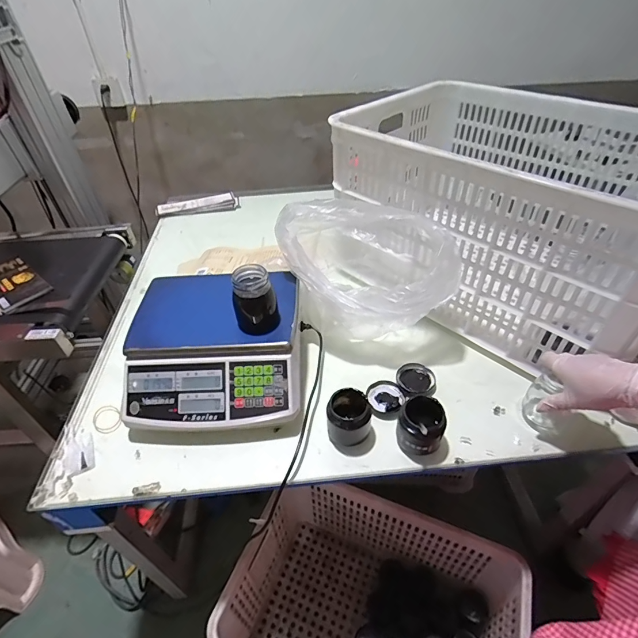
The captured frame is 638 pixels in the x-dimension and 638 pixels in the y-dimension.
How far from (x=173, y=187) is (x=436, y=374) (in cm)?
158.8

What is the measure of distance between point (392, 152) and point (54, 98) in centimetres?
126.4

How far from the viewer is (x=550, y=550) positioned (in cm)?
103.7

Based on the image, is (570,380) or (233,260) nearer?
(570,380)

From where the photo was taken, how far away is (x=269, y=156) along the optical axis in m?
1.909

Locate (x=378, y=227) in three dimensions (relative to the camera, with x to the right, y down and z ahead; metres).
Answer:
(0.114, -0.174, 0.739)

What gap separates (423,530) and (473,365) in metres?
0.394

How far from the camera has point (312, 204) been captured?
25.60 inches

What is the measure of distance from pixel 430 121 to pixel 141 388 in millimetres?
902

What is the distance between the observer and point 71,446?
1.996 ft

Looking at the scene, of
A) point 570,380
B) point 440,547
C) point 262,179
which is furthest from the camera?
point 262,179

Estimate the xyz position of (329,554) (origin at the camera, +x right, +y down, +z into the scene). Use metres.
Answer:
(0.027, 0.629, 1.031)

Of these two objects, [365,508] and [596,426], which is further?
[365,508]

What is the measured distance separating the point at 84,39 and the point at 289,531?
1814 mm

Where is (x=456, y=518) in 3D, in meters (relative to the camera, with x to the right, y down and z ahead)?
(0.403, 0.583, 1.129)

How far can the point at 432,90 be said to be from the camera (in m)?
0.946

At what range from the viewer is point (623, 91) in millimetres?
1639

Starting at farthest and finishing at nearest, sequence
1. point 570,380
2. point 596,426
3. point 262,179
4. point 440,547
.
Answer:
point 262,179, point 440,547, point 596,426, point 570,380

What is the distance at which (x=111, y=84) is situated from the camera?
1.516 metres

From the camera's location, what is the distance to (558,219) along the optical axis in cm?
51.9

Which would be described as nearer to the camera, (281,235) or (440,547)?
(281,235)

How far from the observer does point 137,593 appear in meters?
0.983

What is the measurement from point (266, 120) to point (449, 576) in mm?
1838
